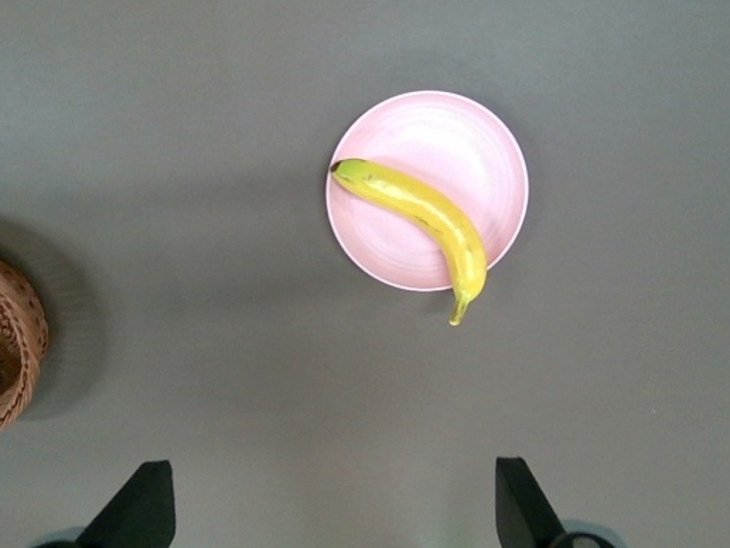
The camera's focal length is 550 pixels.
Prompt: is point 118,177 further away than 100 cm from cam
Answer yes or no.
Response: no

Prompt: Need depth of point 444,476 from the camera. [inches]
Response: Maybe 26.0 in.

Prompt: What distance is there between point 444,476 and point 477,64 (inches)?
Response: approx 18.4 in

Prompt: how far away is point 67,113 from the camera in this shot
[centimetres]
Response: The camera is 55.4 cm from point 67,113.

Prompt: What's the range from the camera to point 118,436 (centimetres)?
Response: Around 66.6 cm.

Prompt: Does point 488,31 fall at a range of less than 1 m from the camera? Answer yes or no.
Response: yes

